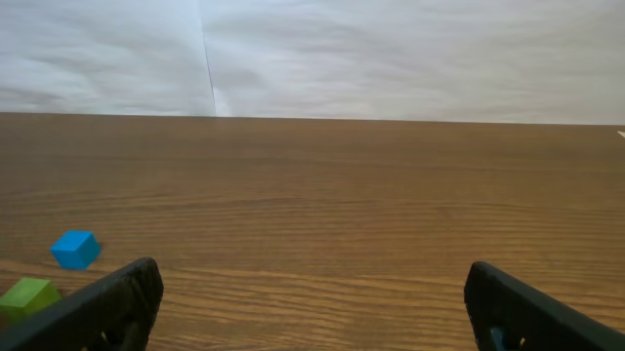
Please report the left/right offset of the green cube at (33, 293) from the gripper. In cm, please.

Left: 23.0 cm.

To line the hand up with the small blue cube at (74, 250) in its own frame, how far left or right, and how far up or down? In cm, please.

Left: 23.1 cm and down: 13.1 cm.

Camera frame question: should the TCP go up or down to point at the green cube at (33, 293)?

Down.

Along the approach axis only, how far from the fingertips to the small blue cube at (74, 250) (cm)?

Approximately 15.9 cm.

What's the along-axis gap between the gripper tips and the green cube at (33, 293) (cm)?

Approximately 10.7 cm.

